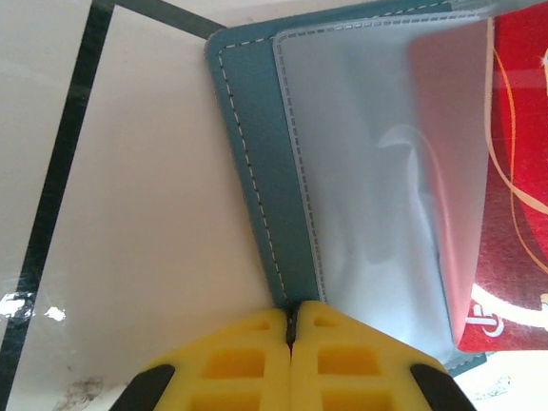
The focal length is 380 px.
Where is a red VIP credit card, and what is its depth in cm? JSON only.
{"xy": [533, 273], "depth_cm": 9.8}
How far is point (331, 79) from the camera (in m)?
0.084
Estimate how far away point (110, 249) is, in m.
0.080
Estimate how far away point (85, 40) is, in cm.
7.1
